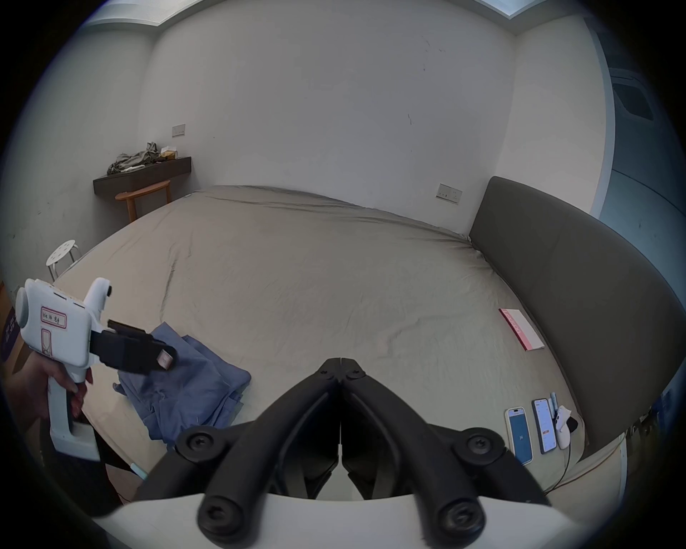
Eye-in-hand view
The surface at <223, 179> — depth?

around 1284 millimetres

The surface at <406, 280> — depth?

around 666 millimetres

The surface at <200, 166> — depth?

around 1223 millimetres

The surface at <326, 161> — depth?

around 1180 millimetres

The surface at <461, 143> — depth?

around 989 millimetres

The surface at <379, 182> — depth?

around 1223 millimetres

